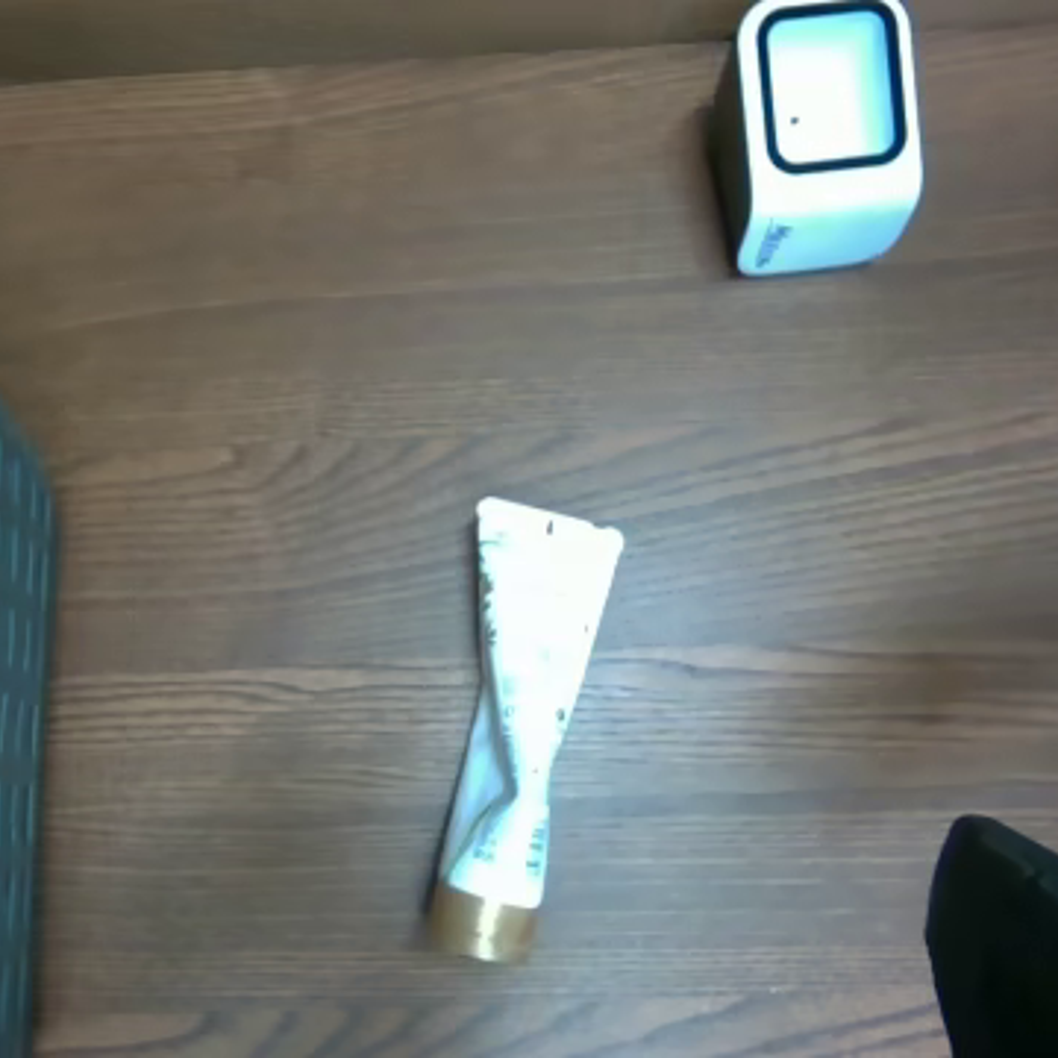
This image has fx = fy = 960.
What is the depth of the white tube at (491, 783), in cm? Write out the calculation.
Actual size ≈ 20.8 cm
Endpoints: (454, 949), (552, 514)
Size in the image = √((552 − 454)² + (949 − 514)²) = 446 px
Distance from the camera = focal length × actual size / size in the image = 960 × 20.8 / 446 = 44.8 cm
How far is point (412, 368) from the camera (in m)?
0.54
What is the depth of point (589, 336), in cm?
53.6
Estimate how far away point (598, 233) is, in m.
0.55
